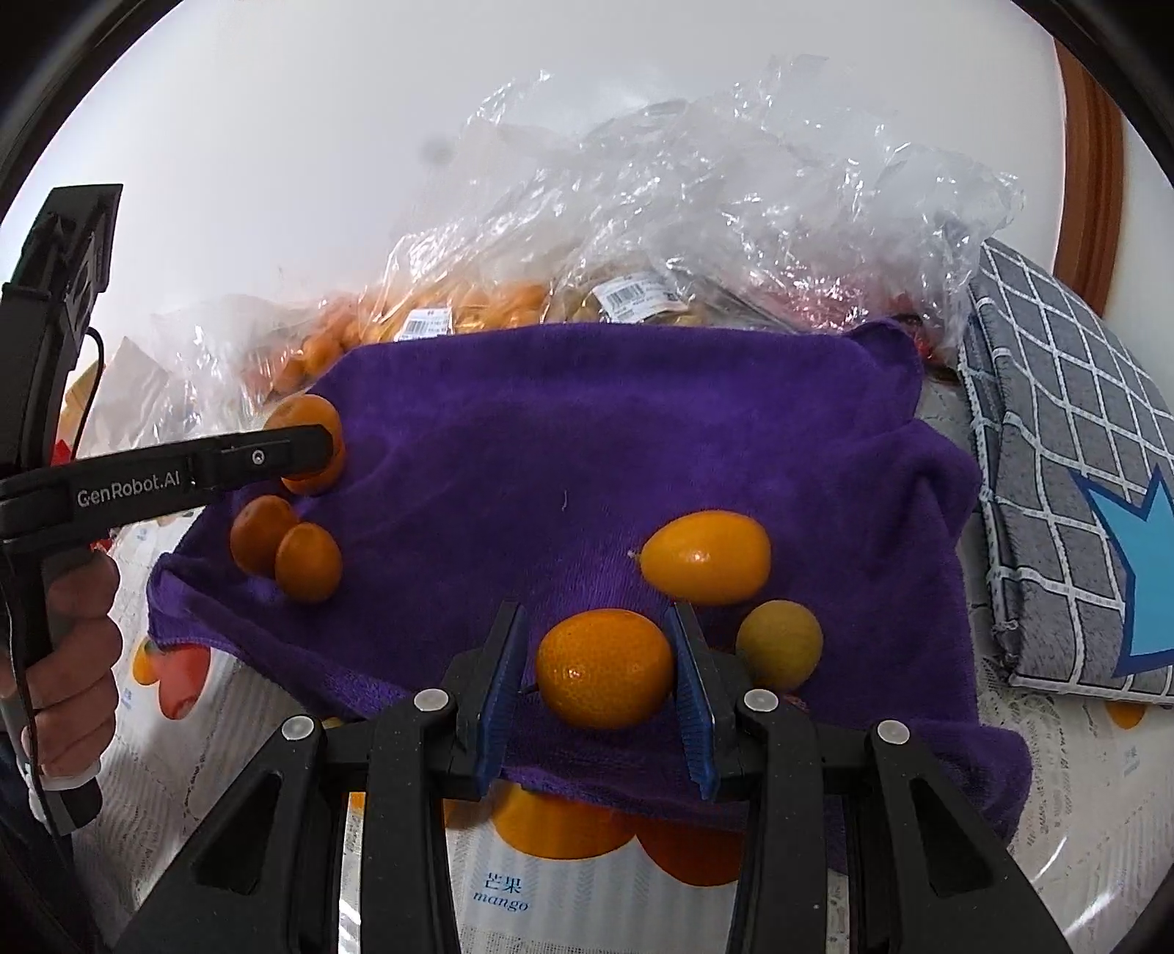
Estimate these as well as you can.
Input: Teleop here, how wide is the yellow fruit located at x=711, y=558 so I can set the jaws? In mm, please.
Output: 29 mm
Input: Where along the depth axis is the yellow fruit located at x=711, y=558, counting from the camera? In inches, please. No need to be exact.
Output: 5 in
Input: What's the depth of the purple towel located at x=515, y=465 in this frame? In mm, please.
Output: 211 mm
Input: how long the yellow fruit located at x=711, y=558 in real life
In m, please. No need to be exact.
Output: 0.04 m
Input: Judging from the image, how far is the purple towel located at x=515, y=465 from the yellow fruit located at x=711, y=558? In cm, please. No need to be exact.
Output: 11 cm
